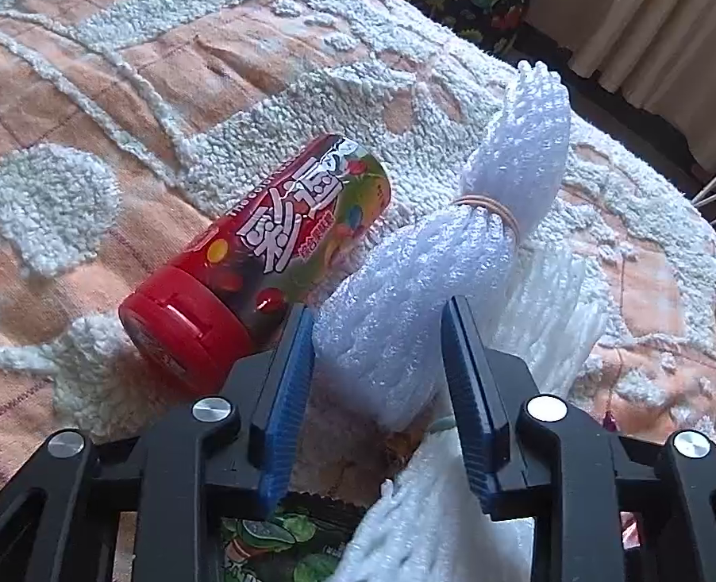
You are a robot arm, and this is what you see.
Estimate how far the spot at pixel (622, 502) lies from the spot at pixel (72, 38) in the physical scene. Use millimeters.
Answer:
247mm
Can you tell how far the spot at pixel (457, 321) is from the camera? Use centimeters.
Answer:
10.8cm
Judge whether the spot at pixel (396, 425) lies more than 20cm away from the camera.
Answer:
no
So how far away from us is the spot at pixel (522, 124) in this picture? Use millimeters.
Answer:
150mm
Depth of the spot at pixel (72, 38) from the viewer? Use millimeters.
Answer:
169mm
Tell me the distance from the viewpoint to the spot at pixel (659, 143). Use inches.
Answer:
47.3in
